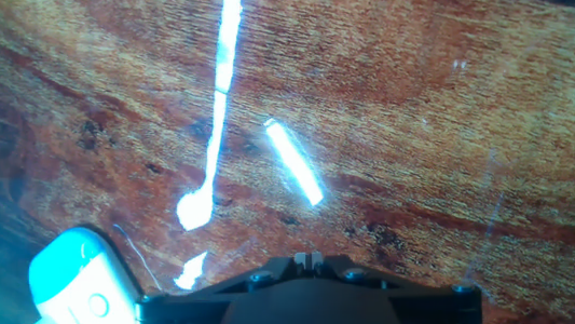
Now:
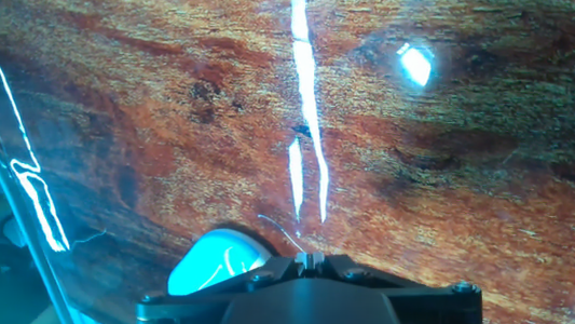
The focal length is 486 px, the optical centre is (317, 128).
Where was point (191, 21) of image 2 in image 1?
[94, 81]
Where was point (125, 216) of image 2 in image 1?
[8, 207]
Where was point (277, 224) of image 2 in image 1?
[123, 230]
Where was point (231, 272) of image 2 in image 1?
[80, 259]
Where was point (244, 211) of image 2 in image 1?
[101, 217]
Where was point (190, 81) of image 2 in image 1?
[84, 118]
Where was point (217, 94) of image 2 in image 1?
[100, 131]
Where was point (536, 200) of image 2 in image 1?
[269, 233]
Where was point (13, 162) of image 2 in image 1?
out of view
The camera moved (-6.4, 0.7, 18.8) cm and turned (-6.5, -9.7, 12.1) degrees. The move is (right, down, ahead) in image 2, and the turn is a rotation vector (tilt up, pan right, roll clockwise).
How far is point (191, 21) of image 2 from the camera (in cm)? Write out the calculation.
Same point in image 1: (94, 81)
Lens distortion: small
Corrected for the turn = (94, 81) rotated by (6.5, 9.7, -12.1) degrees = (175, 67)
Shift in y = 67 − 21 = 46 px
Pixels from centre = 67 − 128 = -61 px
Depth = (focal length × move down − pixels from centre × move ahead) ÷ shift = (486 × 0.7 − (-61) × 18.8) ÷ 46 = (340.2 − (-1146.8)) ÷ 46 = 1487 ÷ 46 = 32.3 cm
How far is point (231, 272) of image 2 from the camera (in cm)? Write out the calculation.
Same point in image 1: (80, 259)
Lens distortion: small
Corrected for the turn = (80, 259) rotated by (6.5, 9.7, -12.1) degrees = (203, 230)
Shift in y = 230 − 272 = -42 px
Pixels from centre = 230 − 128 = 102 px
Depth = (focal length × move down − pixels from centre × move ahead) ÷ shift = (486 × 0.7 − 102 × 18.8) ÷ (-42) = (340.2 − 1917.6) ÷ (-42) = -1577.4 ÷ (-42) = 37.6 cm
